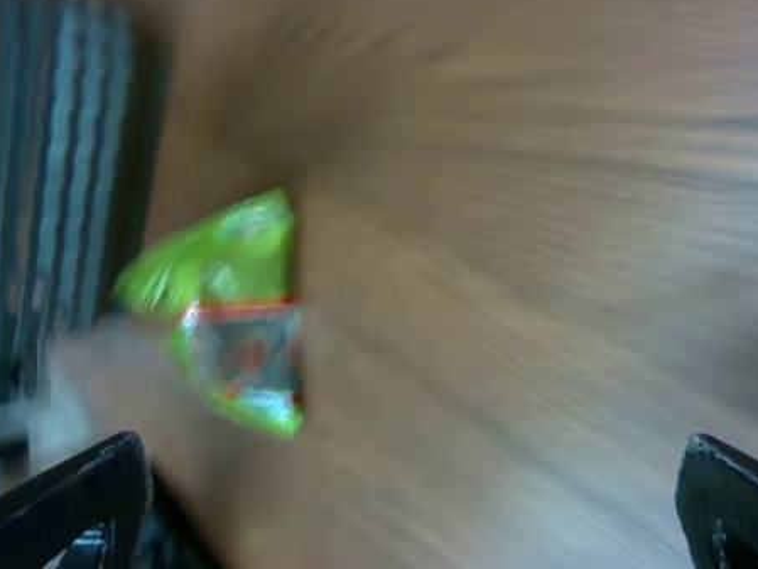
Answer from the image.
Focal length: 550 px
[request] Based on this wrist cam shot, is the green packet at pixel column 235, row 314 left of where the TCP is now?
[reply] Yep.
[request] Going 40 centimeters along the direction the fingers point: short of the green packet at pixel column 235, row 314 still?
[reply] Nope.
